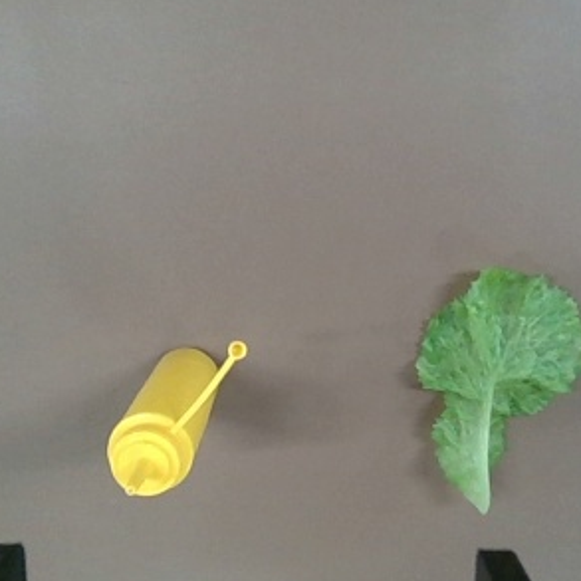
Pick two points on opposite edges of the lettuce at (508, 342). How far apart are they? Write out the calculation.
Real size ≈ 14.6 cm
Edge pixels: (434, 451), (550, 283)
Apparent size = √((550 − 434)² + (451 − 283)²) = 204 px
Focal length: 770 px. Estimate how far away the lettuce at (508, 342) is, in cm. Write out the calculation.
Depth = focal length × real size / apparent size = 770 × 14.6 / 204 = 55.1 cm
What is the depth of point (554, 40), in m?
0.517
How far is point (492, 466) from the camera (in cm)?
57.8
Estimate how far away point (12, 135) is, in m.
0.525
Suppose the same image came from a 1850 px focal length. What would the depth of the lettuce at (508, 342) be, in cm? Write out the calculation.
Depth = focal length × real size / apparent size = 1850 × 14.6 / 204 = 132.4 cm
